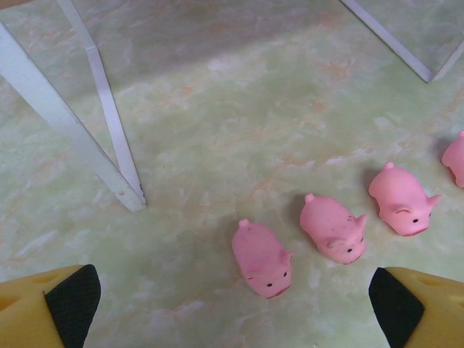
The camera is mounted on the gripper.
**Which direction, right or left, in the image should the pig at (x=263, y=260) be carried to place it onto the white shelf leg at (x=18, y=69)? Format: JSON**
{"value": "left"}

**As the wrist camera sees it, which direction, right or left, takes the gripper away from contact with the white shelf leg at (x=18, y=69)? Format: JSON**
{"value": "right"}

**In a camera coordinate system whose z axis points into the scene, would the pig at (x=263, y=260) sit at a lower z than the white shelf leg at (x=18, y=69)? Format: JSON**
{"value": "no"}

